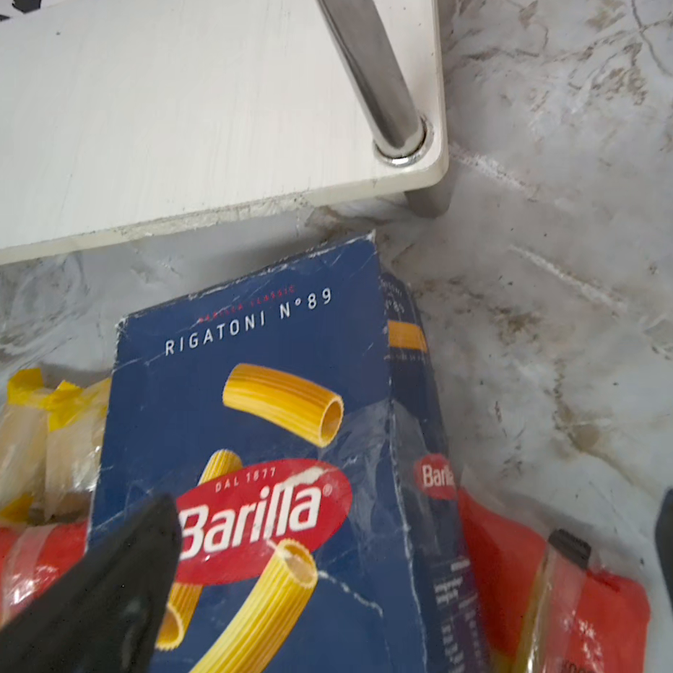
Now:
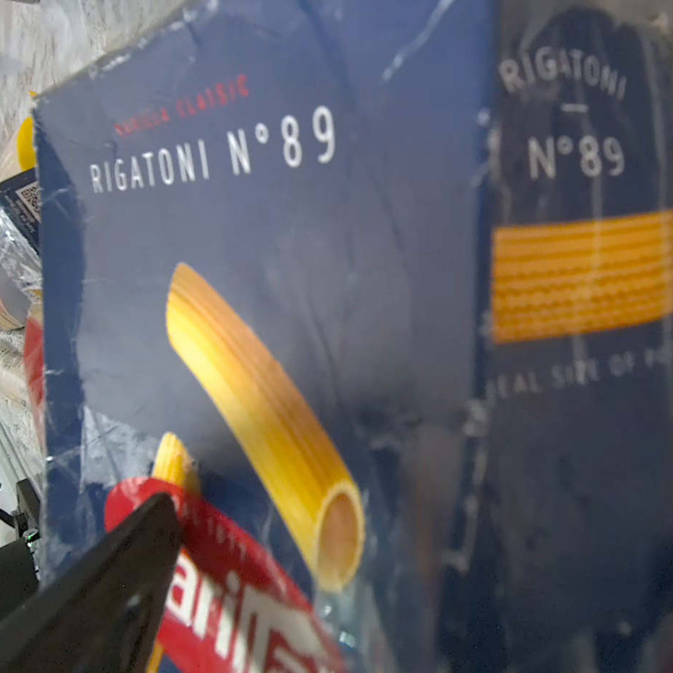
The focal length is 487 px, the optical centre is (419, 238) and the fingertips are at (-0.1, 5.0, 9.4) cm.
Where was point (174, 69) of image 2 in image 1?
[253, 288]
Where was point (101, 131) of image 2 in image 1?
[183, 324]
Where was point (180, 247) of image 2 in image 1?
[241, 356]
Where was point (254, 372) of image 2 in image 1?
[284, 387]
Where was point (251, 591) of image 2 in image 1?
[278, 486]
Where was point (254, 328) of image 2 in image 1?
[287, 371]
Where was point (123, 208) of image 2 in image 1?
[191, 355]
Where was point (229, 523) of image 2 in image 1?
[263, 464]
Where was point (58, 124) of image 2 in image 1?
[142, 329]
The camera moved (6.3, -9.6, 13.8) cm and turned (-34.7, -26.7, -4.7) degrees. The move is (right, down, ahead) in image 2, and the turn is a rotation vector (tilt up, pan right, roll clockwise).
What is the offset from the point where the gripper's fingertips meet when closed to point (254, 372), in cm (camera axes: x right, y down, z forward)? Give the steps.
Match in image 1: (284, 387)
Lens distortion: small
Without the rotation = (284, 387) rotated by (34.7, 26.7, 4.7) degrees = (524, 75)
Parallax in y = 75 - 372 = -297 px
Pixels from centre = 75 - 238 = -163 px
Depth = (focal length × move down - pixels from centre × move ahead) / parallax = (487 × (-9.6) - (-163) × 13.8) / (-297) = (-4675.2 - (-2249.4)) / (-297) = -2425.8 / (-297) = 8.2 cm
Right of the camera ≈ -2.8 cm
Down from the camera ≈ 2.1 cm
From the fingertips = (right, down, depth) - fingertips = (-2.8, 2.1, 8.2) - (-0.1, 5.0, 9.4) = (-2.7, -2.9, -1.2) cm
Would closing now pinch that exact spot? no
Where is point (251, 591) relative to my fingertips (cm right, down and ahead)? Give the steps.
Match in image 1: (278, 486)
Lens distortion: small
Without the rotation = (278, 486) rotated by (34.7, 26.7, 4.7) degrees = (513, 164)
Parallax in y = 164 - 591 = -427 px
Pixels from centre = 164 - 238 = -74 px
Depth = (focal length × move down - pixels from centre × move ahead) / parallax = (487 × (-9.6) - (-74) × 13.8) / (-427) = (-4675.2 - (-1021.2)) / (-427) = -3654 / (-427) = 8.6 cm
Right of the camera ≈ -3.0 cm
Down from the camera ≈ 5.8 cm
From the fingertips = (right, down, depth) - fingertips = (-3.0, 5.8, 8.6) - (-0.1, 5.0, 9.4) = (-2.9, 0.8, -0.8) cm
Would closing now pinch that exact spot? maybe
